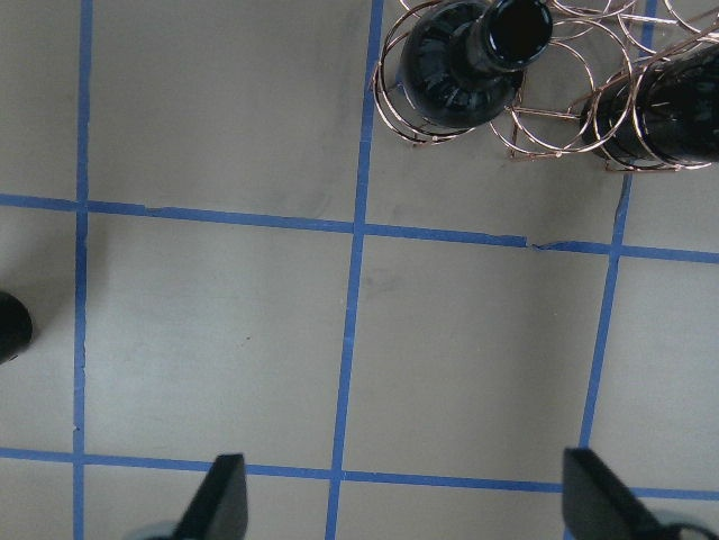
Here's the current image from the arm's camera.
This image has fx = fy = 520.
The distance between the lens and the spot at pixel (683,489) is 51.5 centimeters.
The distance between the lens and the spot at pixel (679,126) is 31.8 centimeters.
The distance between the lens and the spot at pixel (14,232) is 45.6 centimeters.
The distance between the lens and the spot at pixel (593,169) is 46.4 centimeters.
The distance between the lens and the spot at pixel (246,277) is 46.9 centimeters.
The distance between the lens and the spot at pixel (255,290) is 47.1 centimeters.
